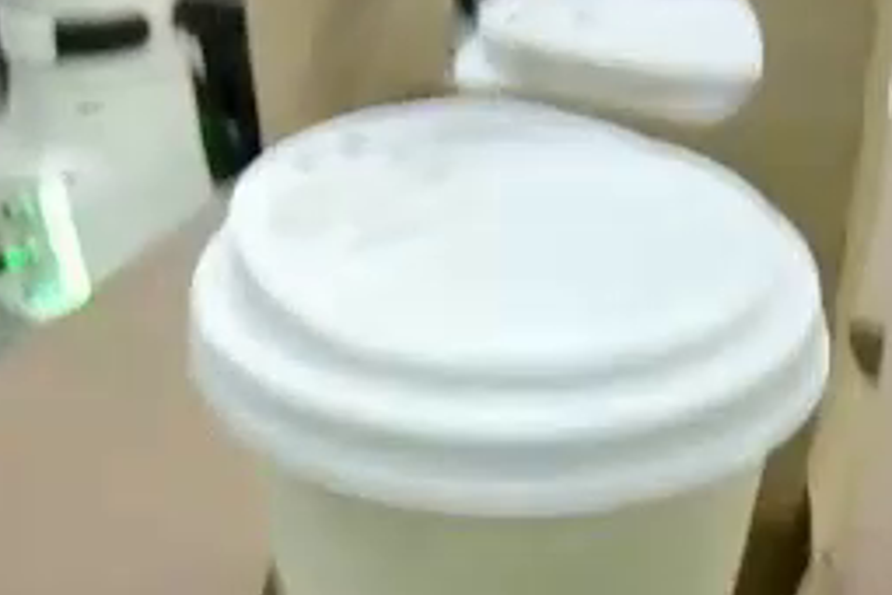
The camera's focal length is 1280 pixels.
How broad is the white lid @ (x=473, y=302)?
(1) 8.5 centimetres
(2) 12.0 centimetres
1
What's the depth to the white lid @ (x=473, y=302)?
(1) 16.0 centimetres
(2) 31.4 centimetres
1
